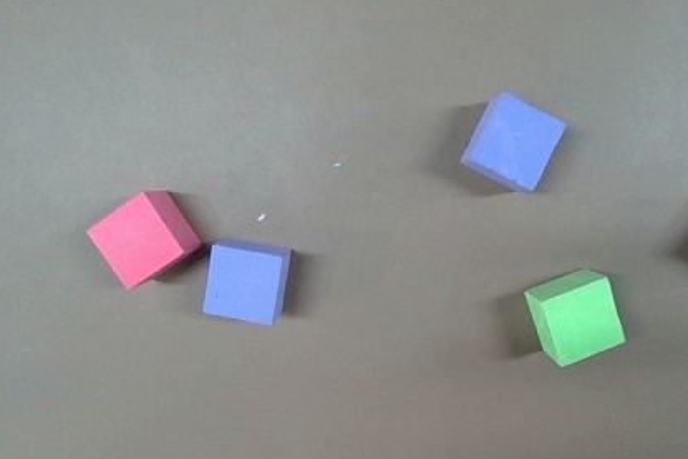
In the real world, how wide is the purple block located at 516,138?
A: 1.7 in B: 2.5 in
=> B
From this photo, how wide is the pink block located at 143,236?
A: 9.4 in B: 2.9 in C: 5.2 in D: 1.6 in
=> B
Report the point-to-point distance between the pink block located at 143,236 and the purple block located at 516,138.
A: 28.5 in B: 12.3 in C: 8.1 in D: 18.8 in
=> B
